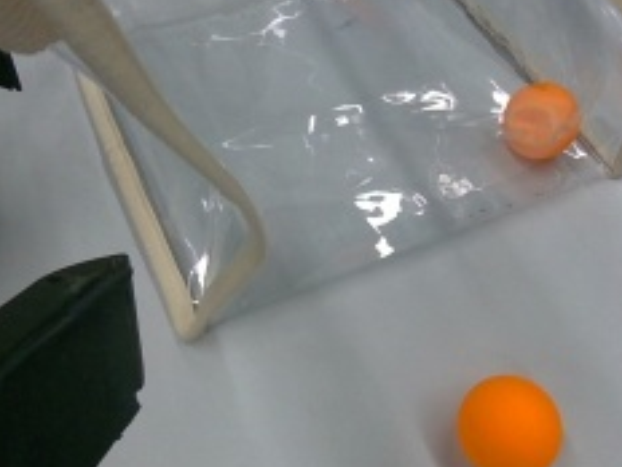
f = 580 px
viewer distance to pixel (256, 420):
9.4 inches
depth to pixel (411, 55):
14.0 inches
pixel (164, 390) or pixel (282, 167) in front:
Pixel (164, 390)
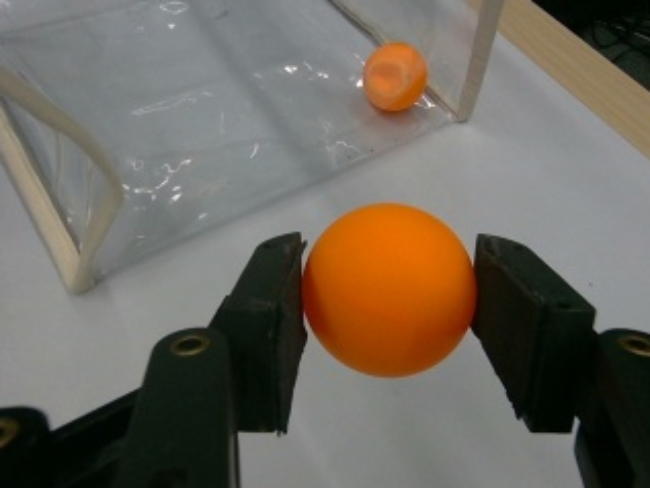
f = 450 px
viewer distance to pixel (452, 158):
10.6 inches
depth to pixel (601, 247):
9.5 inches
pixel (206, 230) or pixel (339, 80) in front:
Pixel (206, 230)
